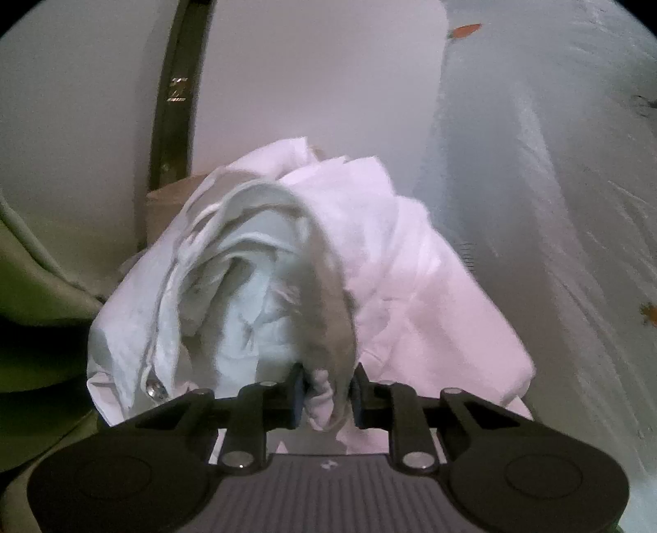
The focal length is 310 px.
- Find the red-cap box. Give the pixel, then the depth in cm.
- This photo doesn't show any red-cap box.
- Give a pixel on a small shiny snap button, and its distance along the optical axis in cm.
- column 155, row 388, 14.3 cm
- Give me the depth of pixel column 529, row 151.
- Around 29.8 cm.
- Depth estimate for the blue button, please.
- This photo doesn't show any blue button.
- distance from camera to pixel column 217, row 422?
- I'd say 8.5 cm.
